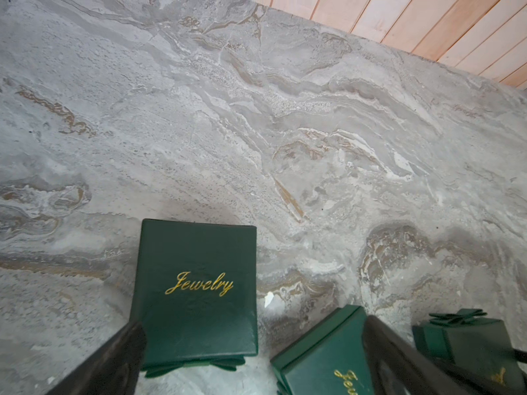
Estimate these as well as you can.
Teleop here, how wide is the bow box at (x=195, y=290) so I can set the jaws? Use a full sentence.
The real width of the bow box at (x=195, y=290) is roughly 8.0 centimetres.
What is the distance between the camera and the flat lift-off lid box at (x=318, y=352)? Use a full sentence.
Looking through the camera, the flat lift-off lid box at (x=318, y=352) is about 16.0 centimetres away.
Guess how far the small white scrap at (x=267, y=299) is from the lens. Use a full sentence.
The small white scrap at (x=267, y=299) sits 19.7 centimetres from the camera.
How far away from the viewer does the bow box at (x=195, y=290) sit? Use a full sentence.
In this image, the depth of the bow box at (x=195, y=290) is roughly 14.9 centimetres.
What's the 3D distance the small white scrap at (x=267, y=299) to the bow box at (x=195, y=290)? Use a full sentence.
In the real scene, the small white scrap at (x=267, y=299) and the bow box at (x=195, y=290) are separated by 7.5 centimetres, point to point.
